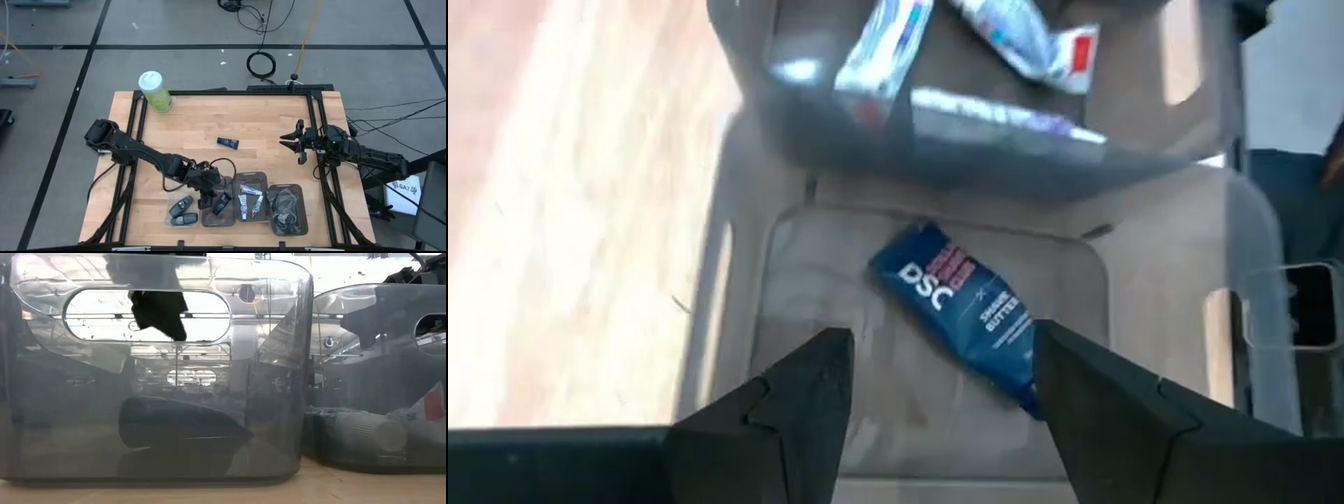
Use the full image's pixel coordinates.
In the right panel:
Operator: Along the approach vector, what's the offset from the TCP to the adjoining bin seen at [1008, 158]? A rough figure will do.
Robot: ~8 cm
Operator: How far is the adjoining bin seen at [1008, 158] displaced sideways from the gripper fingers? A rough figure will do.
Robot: right 3 cm
